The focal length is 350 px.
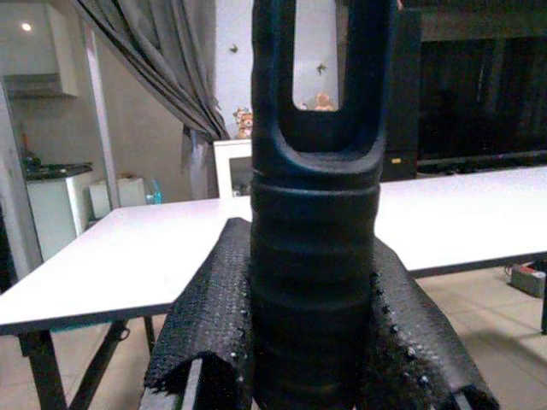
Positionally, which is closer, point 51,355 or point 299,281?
point 299,281

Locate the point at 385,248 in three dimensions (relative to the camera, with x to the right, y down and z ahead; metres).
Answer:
(0.026, 0.011, 0.079)

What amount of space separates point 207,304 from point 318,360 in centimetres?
2.4

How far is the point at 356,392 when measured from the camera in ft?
0.227

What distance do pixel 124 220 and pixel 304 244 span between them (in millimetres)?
907

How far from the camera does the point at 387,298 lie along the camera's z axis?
0.064 m

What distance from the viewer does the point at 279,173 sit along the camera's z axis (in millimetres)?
61

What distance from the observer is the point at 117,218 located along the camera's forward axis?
910mm

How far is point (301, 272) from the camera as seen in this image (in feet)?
0.203

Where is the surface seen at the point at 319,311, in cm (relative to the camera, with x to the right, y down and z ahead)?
(0.9, 2.0, 6.3)

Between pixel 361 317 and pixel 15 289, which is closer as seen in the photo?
pixel 361 317

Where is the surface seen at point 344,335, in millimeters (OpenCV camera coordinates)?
(14, 25, 65)

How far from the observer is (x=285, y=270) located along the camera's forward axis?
0.205ft

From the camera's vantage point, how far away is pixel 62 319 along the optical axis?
0.453 m

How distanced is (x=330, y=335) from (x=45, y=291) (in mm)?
583

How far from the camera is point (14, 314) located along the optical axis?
45.9 cm

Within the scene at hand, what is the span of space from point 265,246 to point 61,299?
0.539 m

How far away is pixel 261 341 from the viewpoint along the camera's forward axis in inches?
2.67

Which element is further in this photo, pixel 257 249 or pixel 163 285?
pixel 163 285
